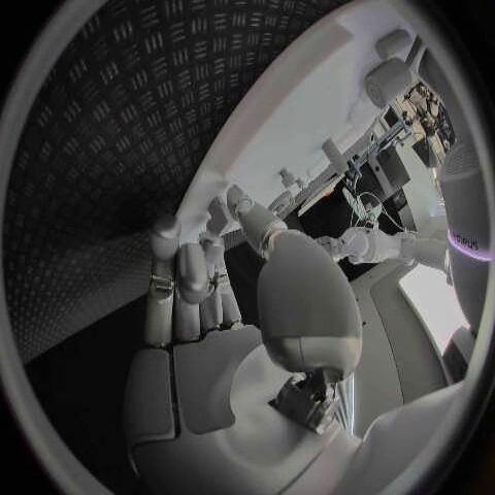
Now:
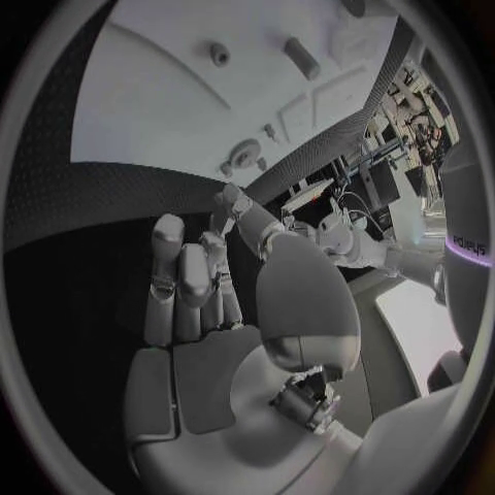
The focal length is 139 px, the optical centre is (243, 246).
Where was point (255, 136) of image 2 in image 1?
[289, 188]
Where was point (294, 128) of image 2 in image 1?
[317, 171]
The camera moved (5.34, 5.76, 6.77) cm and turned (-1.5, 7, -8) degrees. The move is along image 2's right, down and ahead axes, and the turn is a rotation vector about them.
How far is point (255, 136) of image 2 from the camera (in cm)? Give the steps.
Same point in image 1: (289, 188)
Lens distortion: too large to triangulate
Depth ≈ 20.7 cm
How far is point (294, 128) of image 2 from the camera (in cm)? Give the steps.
Same point in image 1: (317, 171)
Lens distortion: too large to triangulate
Depth ≈ 21.4 cm
